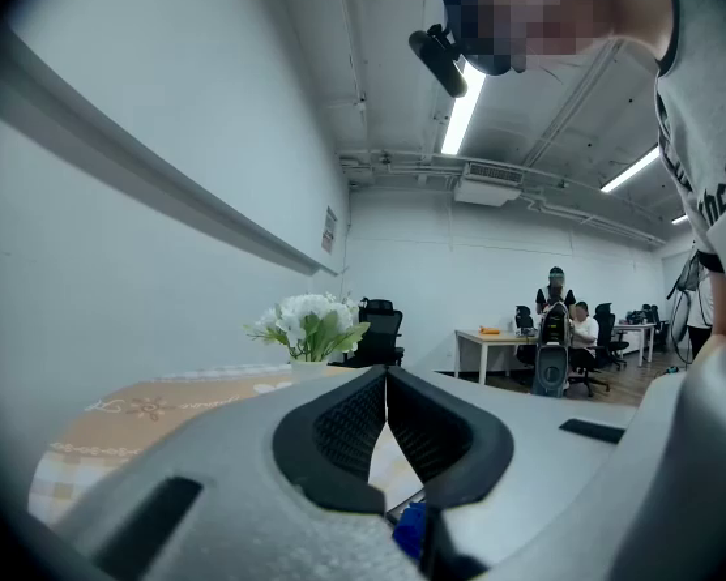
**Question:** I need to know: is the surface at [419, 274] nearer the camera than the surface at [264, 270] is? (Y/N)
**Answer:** N

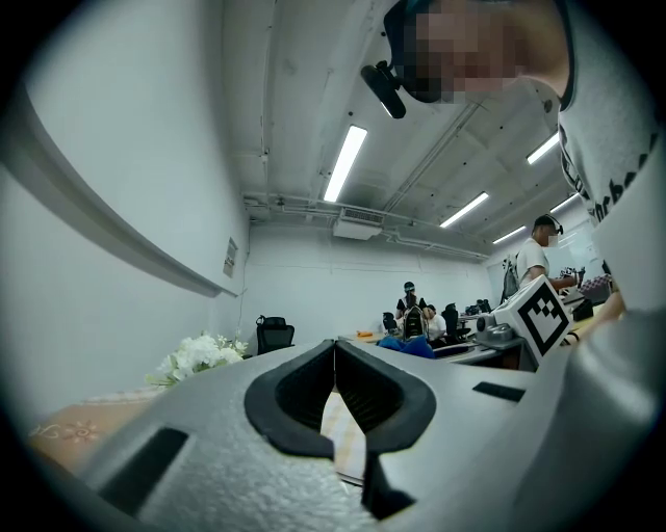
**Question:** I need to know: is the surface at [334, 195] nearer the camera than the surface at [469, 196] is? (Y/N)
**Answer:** Y

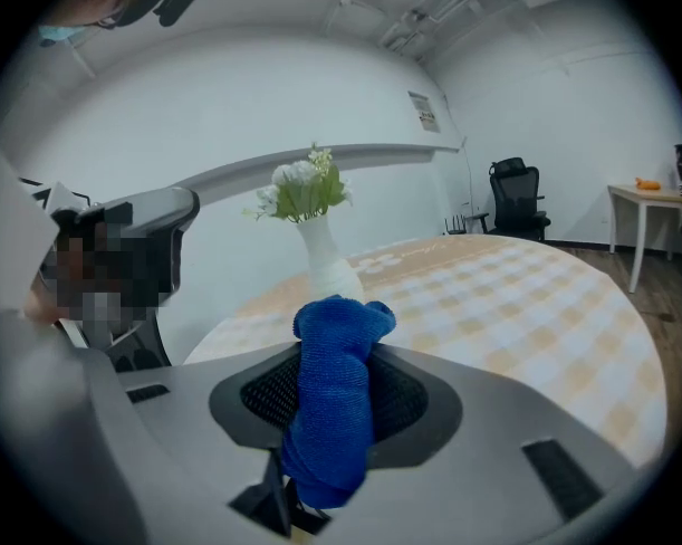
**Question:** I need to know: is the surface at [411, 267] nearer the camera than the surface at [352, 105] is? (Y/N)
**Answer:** Y

